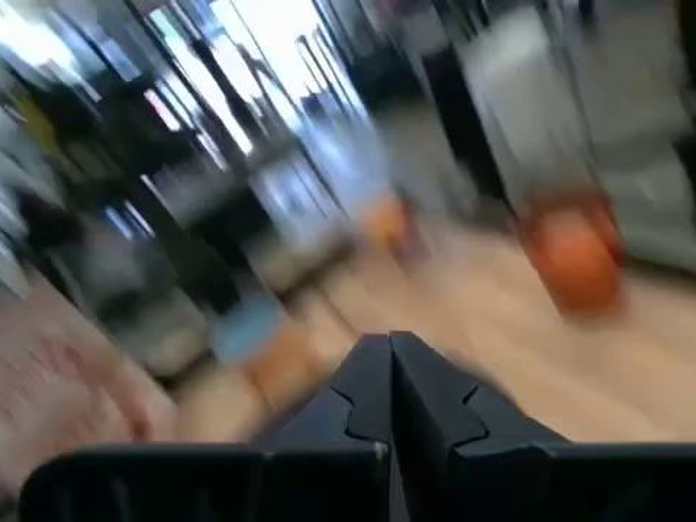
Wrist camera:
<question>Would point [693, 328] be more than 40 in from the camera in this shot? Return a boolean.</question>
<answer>False</answer>
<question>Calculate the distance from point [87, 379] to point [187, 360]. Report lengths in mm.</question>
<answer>172</answer>
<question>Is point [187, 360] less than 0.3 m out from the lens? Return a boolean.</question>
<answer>False</answer>
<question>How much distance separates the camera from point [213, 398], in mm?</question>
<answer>649</answer>
